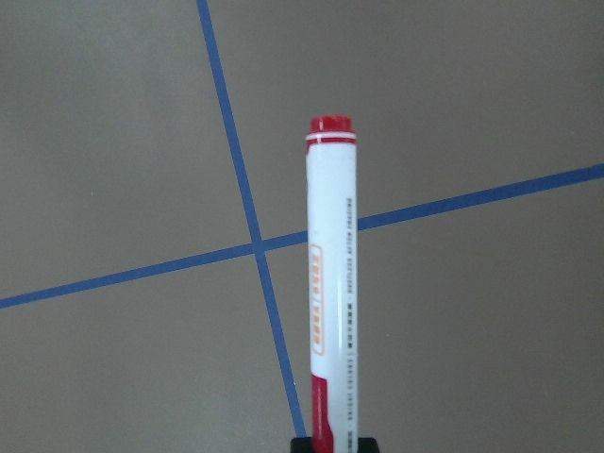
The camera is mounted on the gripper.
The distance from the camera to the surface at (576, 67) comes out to 31.6cm.
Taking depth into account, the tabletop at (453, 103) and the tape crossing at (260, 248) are 20.5cm apart.
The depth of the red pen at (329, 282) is 12.3cm.
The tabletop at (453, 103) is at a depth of 34.3cm.
